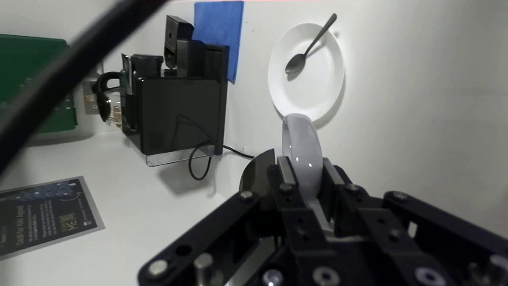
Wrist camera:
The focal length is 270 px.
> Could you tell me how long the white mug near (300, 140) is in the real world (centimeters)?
About 5.9 cm
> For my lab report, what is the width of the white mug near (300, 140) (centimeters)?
About 1.9 cm
